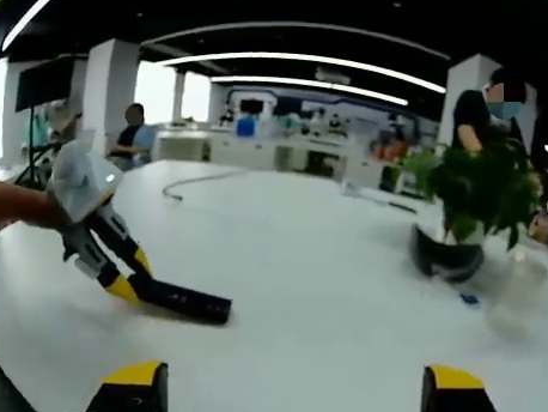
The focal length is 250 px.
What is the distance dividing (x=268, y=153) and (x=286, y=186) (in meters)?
1.84

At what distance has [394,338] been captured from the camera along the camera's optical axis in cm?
27.4

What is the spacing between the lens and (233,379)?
0.21m

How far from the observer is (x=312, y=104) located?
484.6 cm

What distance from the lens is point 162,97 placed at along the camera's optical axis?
437.6cm

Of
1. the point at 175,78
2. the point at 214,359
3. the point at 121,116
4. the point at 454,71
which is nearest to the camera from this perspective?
the point at 214,359

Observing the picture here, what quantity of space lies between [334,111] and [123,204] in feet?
15.70

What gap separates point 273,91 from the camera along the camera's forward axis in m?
5.07

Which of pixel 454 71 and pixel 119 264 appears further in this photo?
pixel 454 71

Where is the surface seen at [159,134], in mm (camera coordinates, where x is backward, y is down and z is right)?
(-3013, -977, -1495)

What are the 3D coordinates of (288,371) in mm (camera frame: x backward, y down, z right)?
(-223, 172, 14)

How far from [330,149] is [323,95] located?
2701 mm

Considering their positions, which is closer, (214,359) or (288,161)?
(214,359)

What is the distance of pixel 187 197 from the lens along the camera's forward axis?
0.73m

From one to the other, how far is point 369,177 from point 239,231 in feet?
7.66

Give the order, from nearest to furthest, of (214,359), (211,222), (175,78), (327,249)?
(214,359) < (327,249) < (211,222) < (175,78)

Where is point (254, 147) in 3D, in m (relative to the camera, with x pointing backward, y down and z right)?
(-2.734, -0.641, -0.219)

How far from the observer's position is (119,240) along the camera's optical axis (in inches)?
11.11

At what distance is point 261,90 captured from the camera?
5148mm

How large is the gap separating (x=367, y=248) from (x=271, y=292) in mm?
270

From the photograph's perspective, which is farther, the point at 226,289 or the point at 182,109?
the point at 182,109

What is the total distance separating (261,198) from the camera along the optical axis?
2.519 feet

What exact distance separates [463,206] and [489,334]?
0.26 metres
